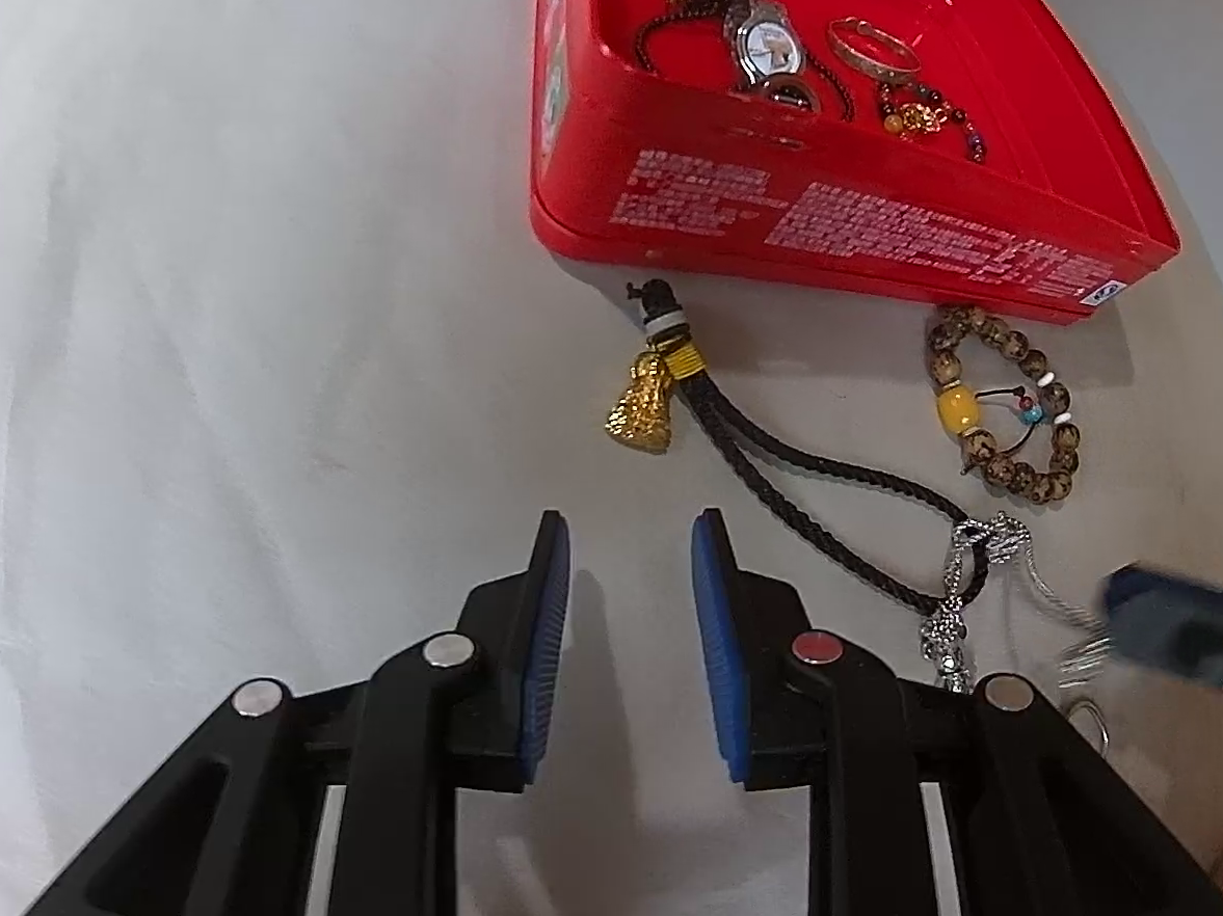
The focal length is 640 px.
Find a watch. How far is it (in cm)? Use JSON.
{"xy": [764, 47], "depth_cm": 21.4}
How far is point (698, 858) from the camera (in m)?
0.12
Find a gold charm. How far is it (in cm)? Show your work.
Location: (643, 409)
Opposite edges: (630, 448), (667, 369)
Size in pixels = sqrt((667 - 630)**2 + (448 - 369)**2) = 87 px
True size ~ 2.2 cm
Distance from the camera = focal length * true size / size in pixels = 640 * 2.2 / 87 = 16.2 cm
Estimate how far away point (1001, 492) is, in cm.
18.8
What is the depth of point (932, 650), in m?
0.16
